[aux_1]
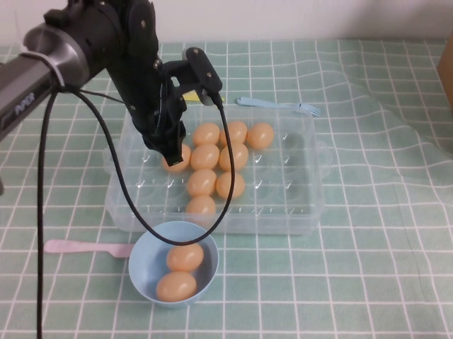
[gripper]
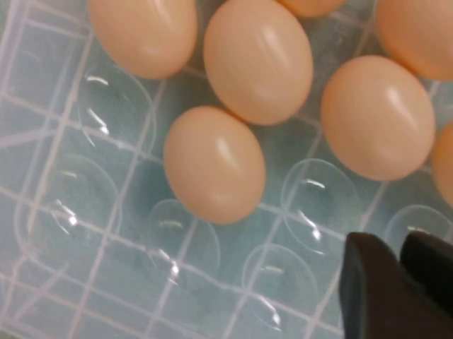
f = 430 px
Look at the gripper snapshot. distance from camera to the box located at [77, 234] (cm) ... 21
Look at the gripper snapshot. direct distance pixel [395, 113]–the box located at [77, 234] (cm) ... 15
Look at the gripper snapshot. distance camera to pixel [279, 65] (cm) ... 15
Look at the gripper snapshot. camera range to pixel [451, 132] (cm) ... 17
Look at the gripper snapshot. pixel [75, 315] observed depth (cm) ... 22
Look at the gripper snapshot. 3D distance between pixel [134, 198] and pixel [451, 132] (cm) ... 14
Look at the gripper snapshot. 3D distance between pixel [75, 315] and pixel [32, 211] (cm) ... 6
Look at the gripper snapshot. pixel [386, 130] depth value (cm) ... 15
